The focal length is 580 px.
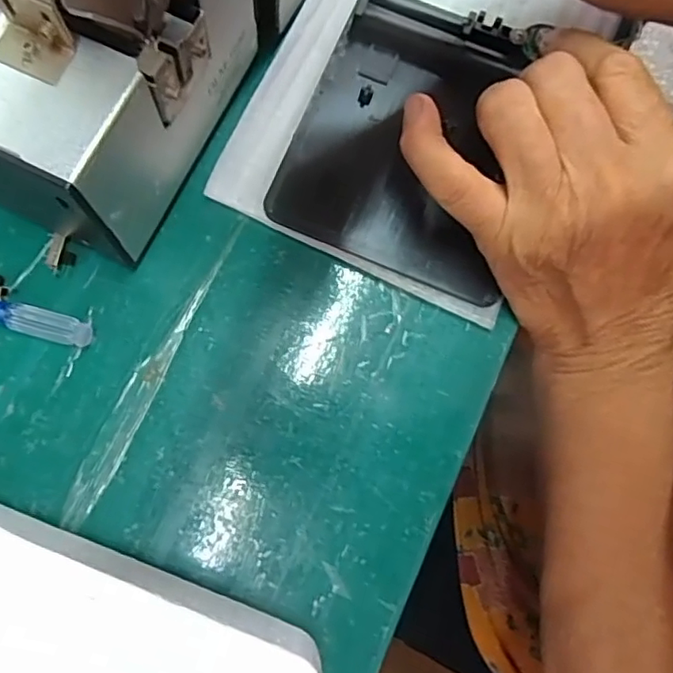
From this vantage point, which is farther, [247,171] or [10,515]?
[247,171]

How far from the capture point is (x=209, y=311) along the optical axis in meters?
0.255

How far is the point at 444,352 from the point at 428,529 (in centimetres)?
7.5

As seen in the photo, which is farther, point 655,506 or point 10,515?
point 655,506

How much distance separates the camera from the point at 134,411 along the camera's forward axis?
0.798 ft

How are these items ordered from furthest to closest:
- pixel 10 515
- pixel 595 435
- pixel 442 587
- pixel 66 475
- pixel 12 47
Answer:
pixel 442 587
pixel 595 435
pixel 66 475
pixel 10 515
pixel 12 47

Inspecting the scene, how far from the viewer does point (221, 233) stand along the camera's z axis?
0.263 metres

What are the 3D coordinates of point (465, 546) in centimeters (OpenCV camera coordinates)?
(8.5, 14.0, 40.2)

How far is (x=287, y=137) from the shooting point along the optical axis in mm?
267

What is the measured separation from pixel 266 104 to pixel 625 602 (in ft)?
0.871

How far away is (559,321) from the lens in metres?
0.259

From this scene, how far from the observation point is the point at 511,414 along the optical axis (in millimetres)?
381

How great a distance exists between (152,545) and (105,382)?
7.1 cm

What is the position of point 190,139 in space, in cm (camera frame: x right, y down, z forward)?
(-6.5, -8.7, 25.0)

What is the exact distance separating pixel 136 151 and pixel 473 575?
13.15 inches

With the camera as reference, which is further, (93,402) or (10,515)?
(93,402)

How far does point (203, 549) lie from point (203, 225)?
142 millimetres

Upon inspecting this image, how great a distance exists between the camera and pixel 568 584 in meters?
0.270

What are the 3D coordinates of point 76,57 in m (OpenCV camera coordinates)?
(-0.087, -0.093, 0.185)

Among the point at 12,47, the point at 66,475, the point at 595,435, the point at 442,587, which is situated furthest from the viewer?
the point at 442,587

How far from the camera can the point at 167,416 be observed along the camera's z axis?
0.804 ft

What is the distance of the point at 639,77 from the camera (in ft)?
0.740

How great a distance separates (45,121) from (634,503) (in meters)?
0.269
